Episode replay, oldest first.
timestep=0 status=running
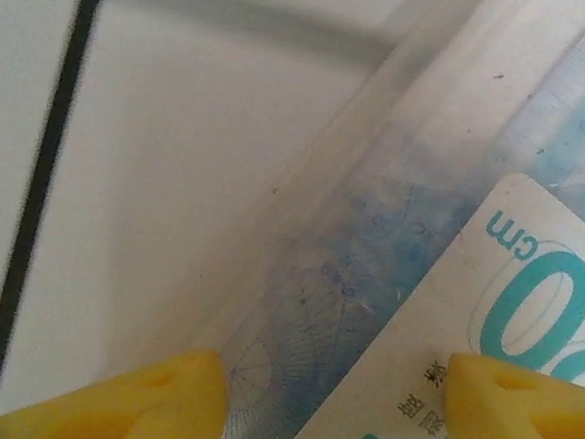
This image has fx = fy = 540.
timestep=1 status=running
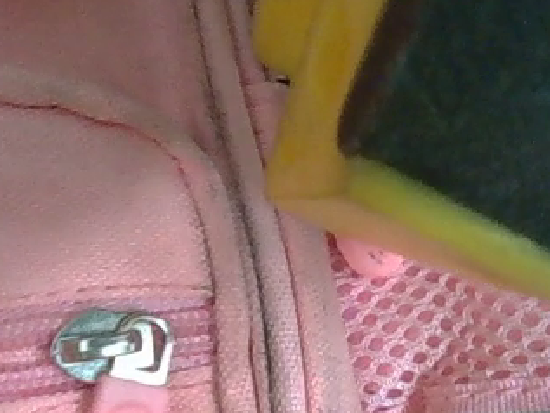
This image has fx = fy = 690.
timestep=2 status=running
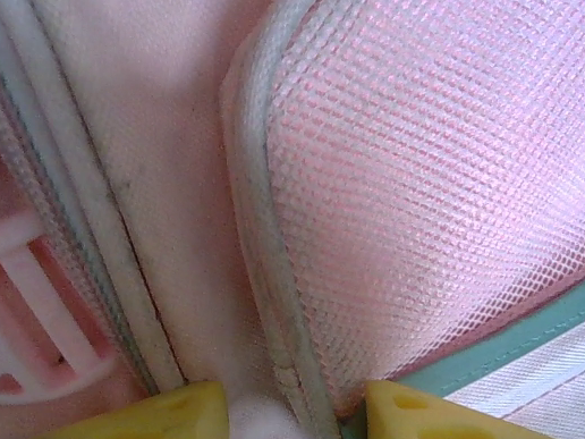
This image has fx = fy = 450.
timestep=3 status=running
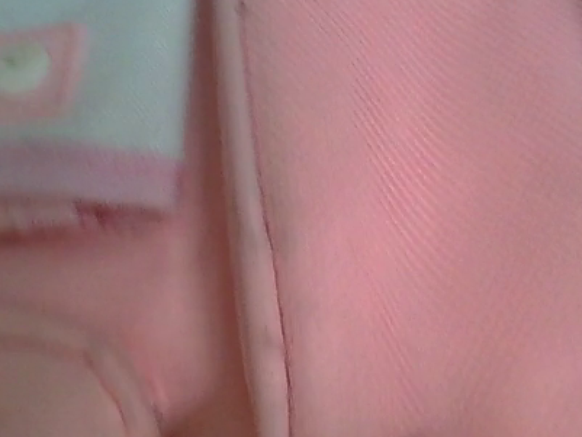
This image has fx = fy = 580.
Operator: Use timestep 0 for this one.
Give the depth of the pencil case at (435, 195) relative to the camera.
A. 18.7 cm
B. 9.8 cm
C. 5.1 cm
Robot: B
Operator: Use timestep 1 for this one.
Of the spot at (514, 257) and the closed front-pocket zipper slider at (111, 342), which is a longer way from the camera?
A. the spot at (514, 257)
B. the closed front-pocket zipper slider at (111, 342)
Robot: B
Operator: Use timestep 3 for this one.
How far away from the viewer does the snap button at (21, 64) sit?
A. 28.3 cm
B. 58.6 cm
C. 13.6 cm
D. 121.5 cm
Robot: C
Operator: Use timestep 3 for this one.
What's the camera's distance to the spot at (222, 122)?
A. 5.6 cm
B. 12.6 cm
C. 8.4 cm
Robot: B
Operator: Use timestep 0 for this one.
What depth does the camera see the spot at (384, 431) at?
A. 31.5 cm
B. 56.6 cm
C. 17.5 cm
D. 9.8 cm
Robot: D
